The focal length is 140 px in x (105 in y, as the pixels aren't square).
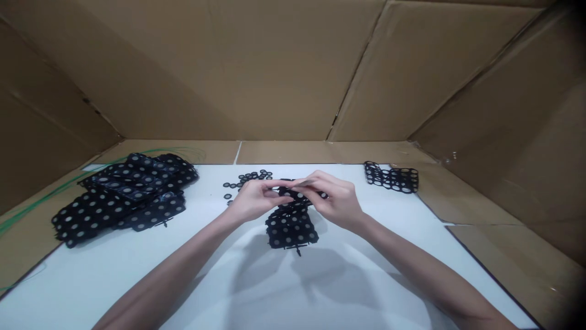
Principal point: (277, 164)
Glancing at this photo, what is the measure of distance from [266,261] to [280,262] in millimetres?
24

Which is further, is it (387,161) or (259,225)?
(387,161)

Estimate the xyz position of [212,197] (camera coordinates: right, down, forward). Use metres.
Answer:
(-0.166, 0.110, 0.368)

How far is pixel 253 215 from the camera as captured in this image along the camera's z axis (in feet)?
0.65

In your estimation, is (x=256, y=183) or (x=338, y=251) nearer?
(x=256, y=183)

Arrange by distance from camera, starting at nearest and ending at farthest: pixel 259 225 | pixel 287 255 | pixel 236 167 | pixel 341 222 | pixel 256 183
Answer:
1. pixel 341 222
2. pixel 256 183
3. pixel 287 255
4. pixel 259 225
5. pixel 236 167

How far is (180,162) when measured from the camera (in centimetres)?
38.8

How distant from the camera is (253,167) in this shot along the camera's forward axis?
0.46 meters

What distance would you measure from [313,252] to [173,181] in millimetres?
369

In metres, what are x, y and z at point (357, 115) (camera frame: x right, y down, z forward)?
(0.275, -0.224, 0.501)

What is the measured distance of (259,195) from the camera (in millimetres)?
212

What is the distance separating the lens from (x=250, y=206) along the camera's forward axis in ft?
0.65

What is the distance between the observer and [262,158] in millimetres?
490

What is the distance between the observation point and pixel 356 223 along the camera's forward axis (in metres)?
0.17

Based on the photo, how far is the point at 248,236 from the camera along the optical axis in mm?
290

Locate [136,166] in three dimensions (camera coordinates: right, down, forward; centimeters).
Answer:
(-31.5, 0.7, 32.1)

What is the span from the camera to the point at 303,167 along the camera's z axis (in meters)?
0.47

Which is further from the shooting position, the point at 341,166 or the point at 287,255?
the point at 341,166

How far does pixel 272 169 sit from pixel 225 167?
14.8 centimetres

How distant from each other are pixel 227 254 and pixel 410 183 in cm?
51.6

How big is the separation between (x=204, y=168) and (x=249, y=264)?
0.34 metres

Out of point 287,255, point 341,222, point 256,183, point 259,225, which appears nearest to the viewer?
point 341,222

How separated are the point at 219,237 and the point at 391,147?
691 millimetres
